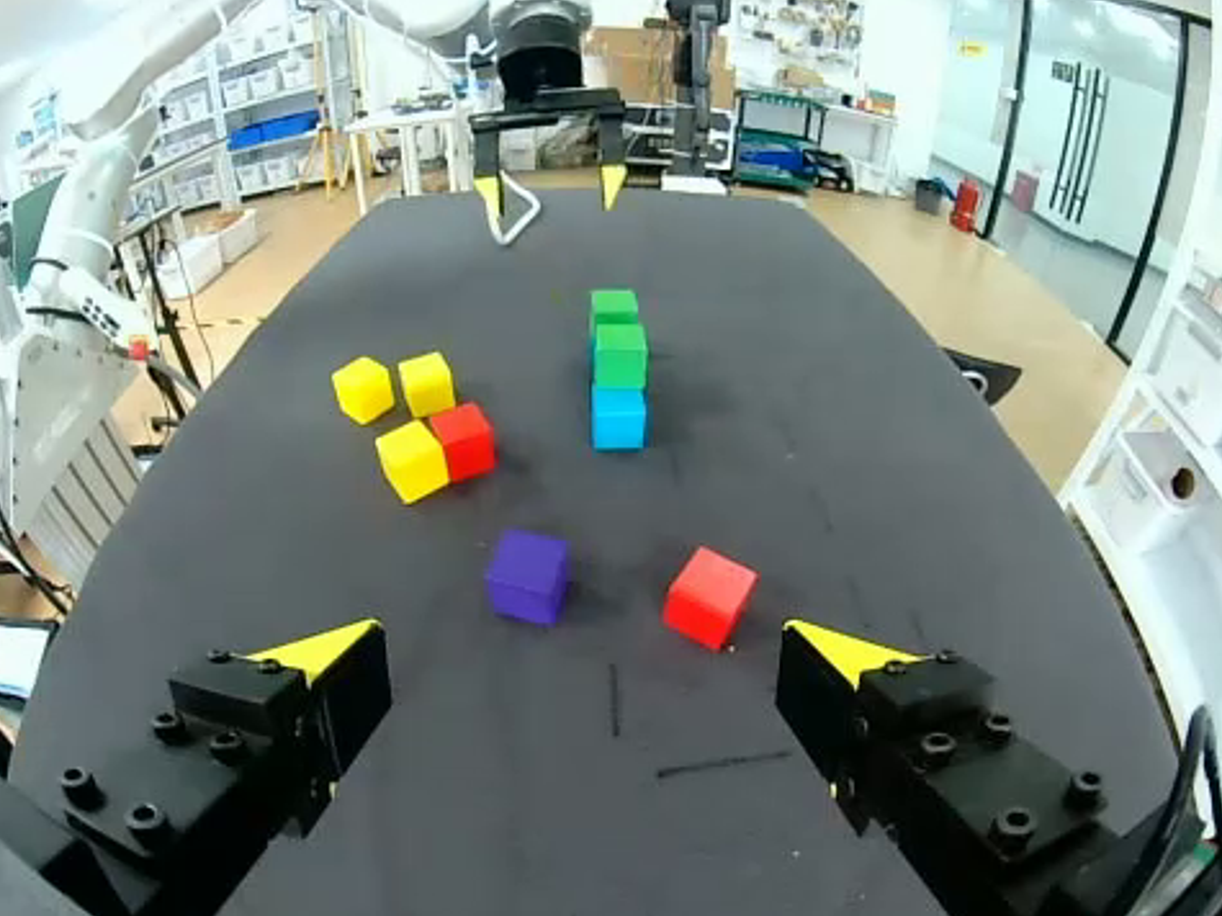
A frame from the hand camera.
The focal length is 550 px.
If the red cube at (708,598) is nudged a bit to the left in the camera view, does the horizontal gap between it and the small yellow cube at (366,400) shrink?
(1) yes (2) no
1
Which side edge of the image is the red cube at (708,598) not nearer to than the small yellow cube at (366,400), left or right?
(1) right (2) left
2
Raising the minimum range of a depth filter until one of the purple cube at (526,580) or the small yellow cube at (366,400) is dropped, which goes first?
(1) the purple cube (2) the small yellow cube
1
